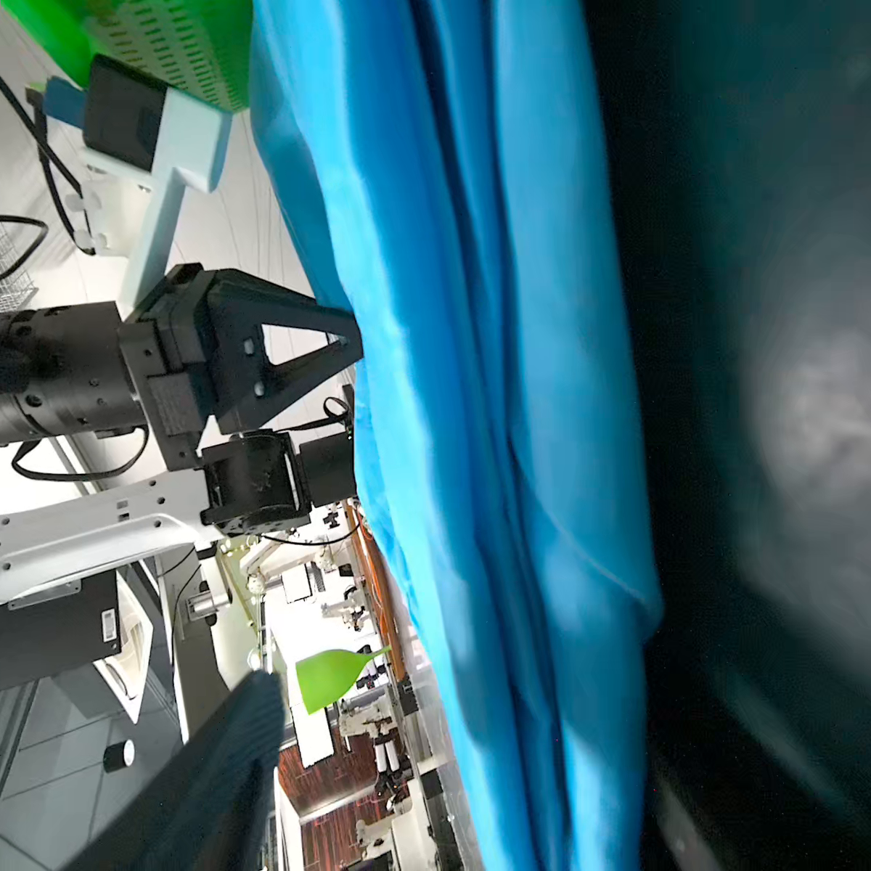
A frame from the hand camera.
**Lining up with the green basket near (x=183, y=41) — what's the left/right and up/down move for the gripper? A rough figure will do.**
You'd go 10 cm to the left and 13 cm up.

**Measure how far the blue fabric near (x=430, y=125) is from the gripper's fingertips. A rough figure will do.**
That's about 9 cm.

**From the tips of the fingers, how far forward along the approach axis is the green basket near (x=183, y=41)? A rough figure will do.**
About 16 cm along the axis.

